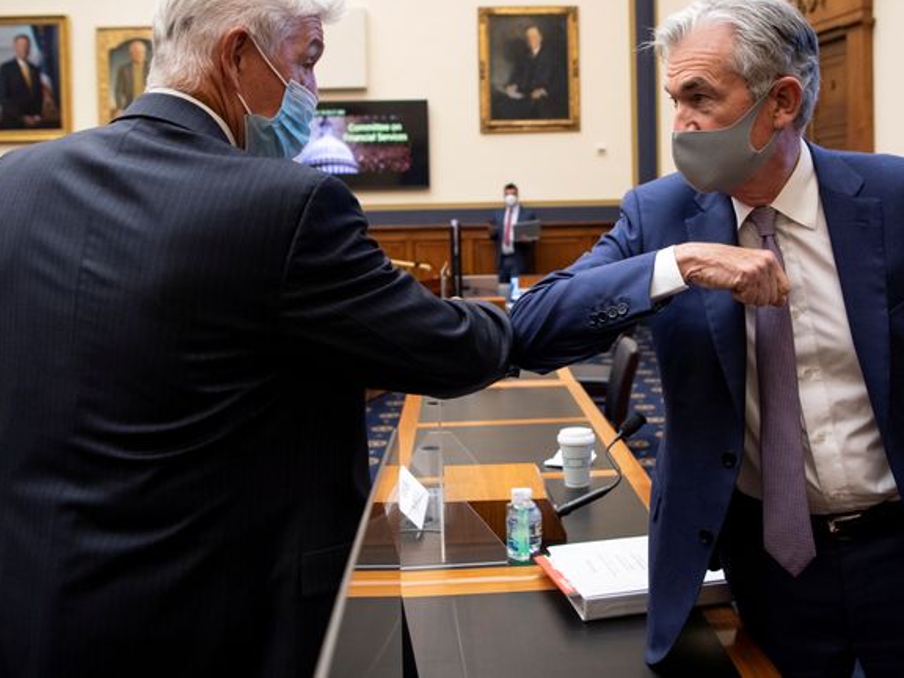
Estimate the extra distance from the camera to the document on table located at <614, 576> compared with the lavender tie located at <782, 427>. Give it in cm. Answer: 30 cm
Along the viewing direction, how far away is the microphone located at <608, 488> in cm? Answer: 248 cm
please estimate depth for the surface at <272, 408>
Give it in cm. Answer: 138 cm
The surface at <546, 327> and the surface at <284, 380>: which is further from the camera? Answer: The surface at <546, 327>
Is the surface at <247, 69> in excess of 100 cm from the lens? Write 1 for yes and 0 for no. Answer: 1
